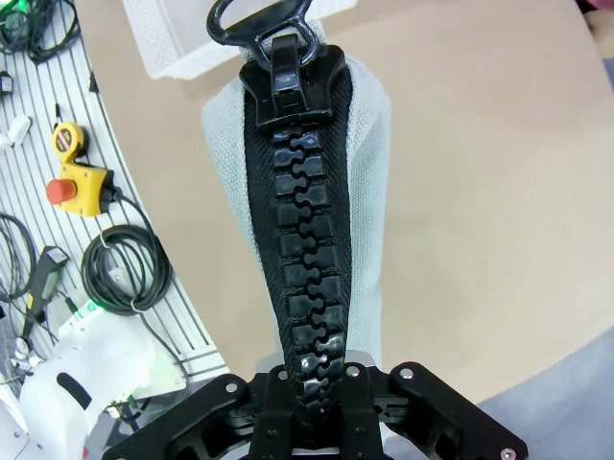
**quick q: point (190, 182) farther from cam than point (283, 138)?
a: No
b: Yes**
b: Yes

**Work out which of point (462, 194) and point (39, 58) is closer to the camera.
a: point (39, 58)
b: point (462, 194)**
b: point (462, 194)

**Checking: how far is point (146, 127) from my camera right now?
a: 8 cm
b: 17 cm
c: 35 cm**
c: 35 cm

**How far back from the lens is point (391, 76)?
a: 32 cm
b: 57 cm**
a: 32 cm

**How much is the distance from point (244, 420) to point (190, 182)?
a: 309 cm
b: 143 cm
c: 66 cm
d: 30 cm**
d: 30 cm

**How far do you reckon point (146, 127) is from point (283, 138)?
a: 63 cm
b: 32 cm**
b: 32 cm

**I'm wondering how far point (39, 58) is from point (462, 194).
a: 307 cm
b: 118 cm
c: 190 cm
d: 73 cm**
d: 73 cm

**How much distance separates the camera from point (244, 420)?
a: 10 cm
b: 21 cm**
a: 10 cm

